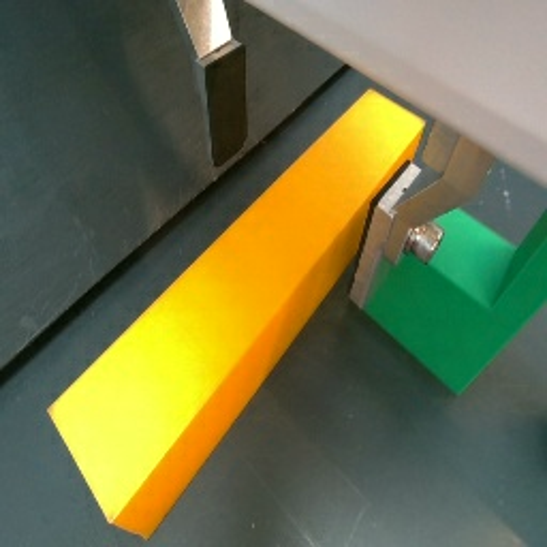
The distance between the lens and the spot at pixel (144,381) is 11.4 centimetres.
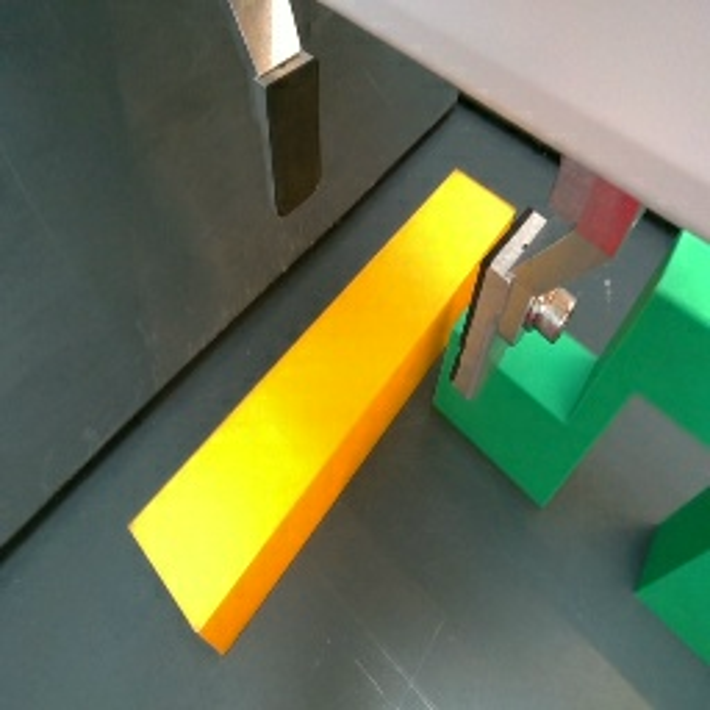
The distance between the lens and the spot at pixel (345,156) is 25.9 centimetres.
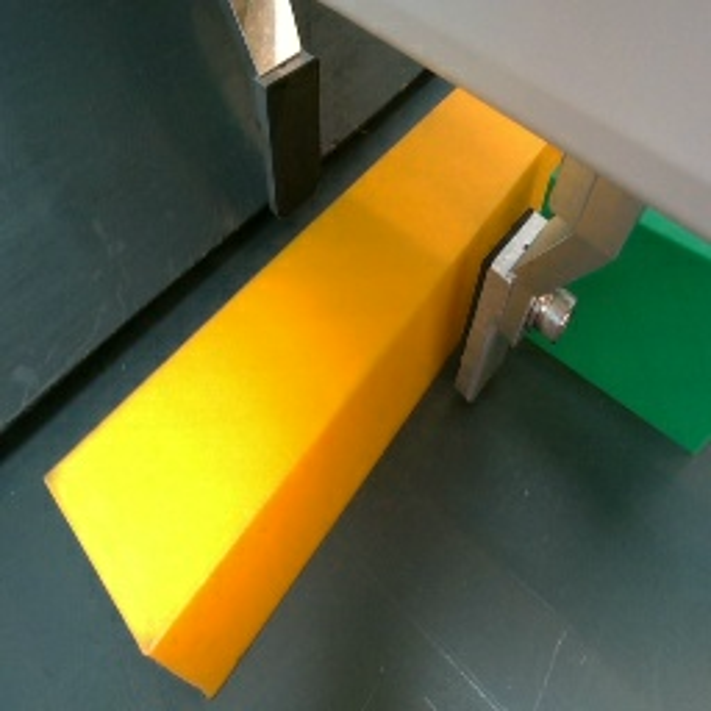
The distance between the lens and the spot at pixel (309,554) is 11.3 centimetres.
